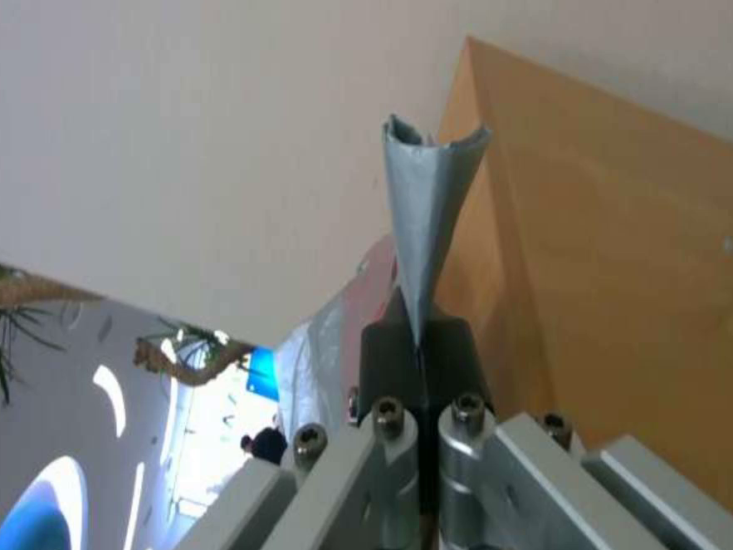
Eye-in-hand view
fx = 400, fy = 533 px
closer one? pixel (555, 48) / pixel (676, 361)
Answer: pixel (676, 361)
How much further away from here is pixel (520, 252) than pixel (609, 395)?
Answer: 3.8cm
Please compute the straight-line distance between pixel (378, 341) and pixel (609, 395).
Answer: 9.1cm
Which object lies further away from the lens, pixel (650, 307) or pixel (430, 273)?
Answer: pixel (650, 307)
Is the gap between the camera and pixel (378, 341) smaller than 20cm? (Y/N)
Answer: Y
